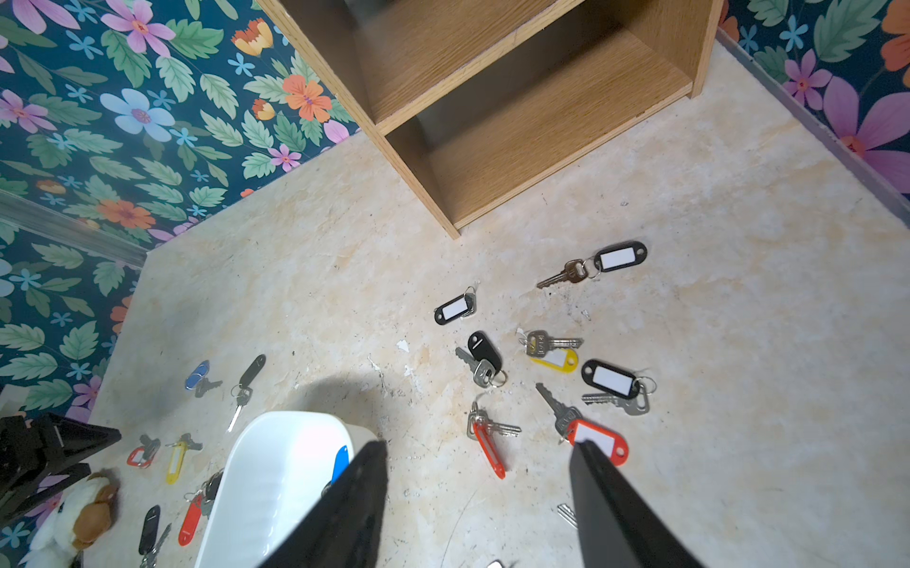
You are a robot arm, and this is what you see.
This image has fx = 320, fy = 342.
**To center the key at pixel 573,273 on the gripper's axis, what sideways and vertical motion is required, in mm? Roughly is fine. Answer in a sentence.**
The sideways and vertical offset from the gripper's axis to the key at pixel 573,273 is 106 millimeters to the right and 55 millimeters down.

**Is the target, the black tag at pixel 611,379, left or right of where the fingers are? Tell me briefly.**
From what I can see, right.

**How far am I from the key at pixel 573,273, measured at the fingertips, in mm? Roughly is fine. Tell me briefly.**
About 263 millimeters straight-line.

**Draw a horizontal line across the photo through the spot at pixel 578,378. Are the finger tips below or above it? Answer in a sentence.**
In the photo, the finger tips are below the spot at pixel 578,378.

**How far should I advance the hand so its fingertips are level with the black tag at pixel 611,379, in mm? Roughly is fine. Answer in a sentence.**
I'd say 149 millimeters.

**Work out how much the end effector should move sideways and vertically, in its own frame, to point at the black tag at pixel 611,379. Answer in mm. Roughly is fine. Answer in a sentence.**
It's 122 millimeters to the right and 110 millimeters down in the gripper's frame.

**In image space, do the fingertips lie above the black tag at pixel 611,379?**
No.

